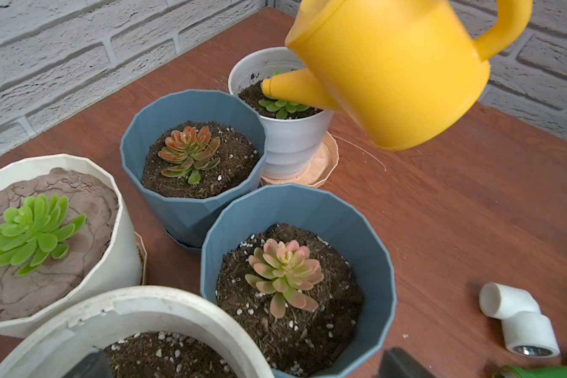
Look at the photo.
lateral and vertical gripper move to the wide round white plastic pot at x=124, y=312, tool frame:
3.0 in left; 2.0 in down
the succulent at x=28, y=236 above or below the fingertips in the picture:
above
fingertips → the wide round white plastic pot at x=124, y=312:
4.5 in
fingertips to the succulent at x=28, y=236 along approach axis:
4.6 in
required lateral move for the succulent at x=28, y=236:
left
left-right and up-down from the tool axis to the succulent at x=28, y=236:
6.5 in left; 1.3 in down
